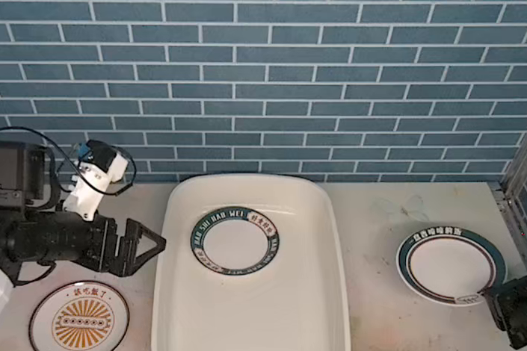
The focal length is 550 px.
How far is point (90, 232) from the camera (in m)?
0.640
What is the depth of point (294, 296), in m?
1.040
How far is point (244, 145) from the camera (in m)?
1.185
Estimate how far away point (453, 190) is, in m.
1.239
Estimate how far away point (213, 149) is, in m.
1.199
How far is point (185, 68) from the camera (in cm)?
104.1
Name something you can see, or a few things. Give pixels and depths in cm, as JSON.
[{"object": "green rimmed plate beside bin", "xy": [233, 240], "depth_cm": 112.2}, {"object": "white plastic bin", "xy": [250, 297], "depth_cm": 104.4}]
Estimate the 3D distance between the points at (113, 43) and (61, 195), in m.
0.473
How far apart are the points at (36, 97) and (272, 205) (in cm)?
52.5
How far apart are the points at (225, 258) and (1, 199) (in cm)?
59.0
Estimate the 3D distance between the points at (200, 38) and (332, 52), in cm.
24.4
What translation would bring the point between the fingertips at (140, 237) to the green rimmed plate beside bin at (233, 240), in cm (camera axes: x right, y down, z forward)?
12.7, 0.9, 39.0
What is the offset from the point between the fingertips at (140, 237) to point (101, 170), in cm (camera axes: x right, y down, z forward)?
-3.1, -7.8, -9.0
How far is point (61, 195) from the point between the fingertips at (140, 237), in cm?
12.9
